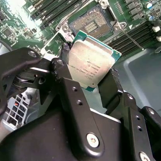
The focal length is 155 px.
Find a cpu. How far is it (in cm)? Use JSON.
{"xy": [89, 64], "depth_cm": 14.5}
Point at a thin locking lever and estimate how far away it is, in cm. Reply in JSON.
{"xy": [131, 39], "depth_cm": 27.0}
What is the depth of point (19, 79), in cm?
10.1
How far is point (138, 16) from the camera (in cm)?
24.4
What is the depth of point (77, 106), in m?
0.077
